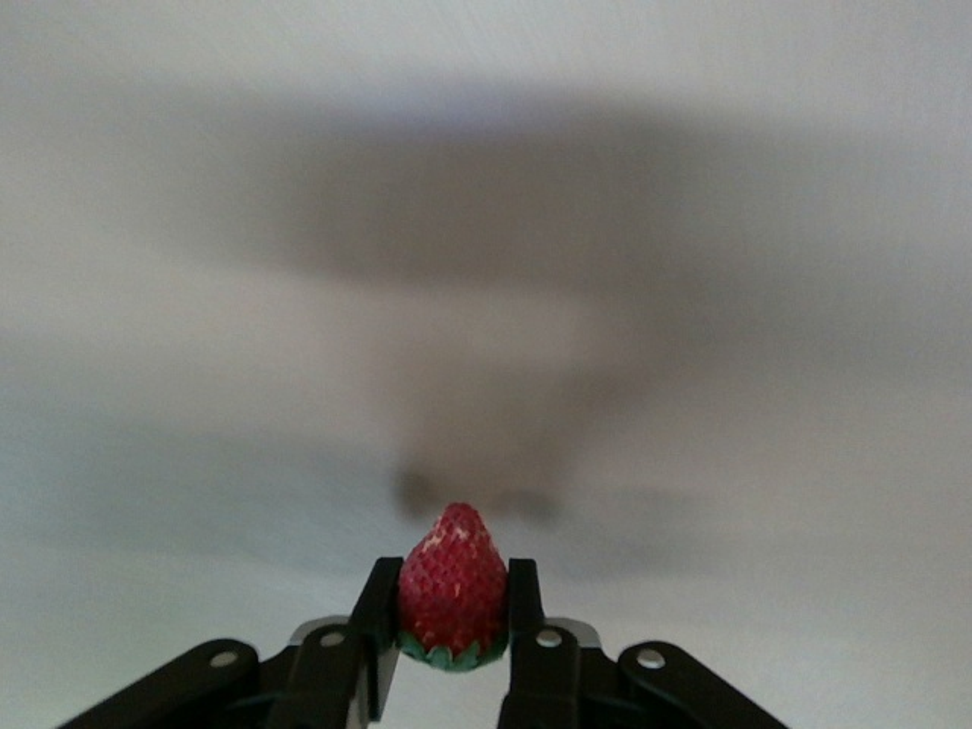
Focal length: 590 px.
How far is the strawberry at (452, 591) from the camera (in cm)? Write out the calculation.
Physical span ≈ 3.7 cm
Endpoints: (452, 503), (452, 670)
Span in pixels = 670 − 503 = 167 px
Distance = focal length × physical span / span in pixels = 590 × 3.7 / 167 = 13.1 cm
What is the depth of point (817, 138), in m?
0.11
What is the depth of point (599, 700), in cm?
10.6
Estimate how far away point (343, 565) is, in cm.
17.1
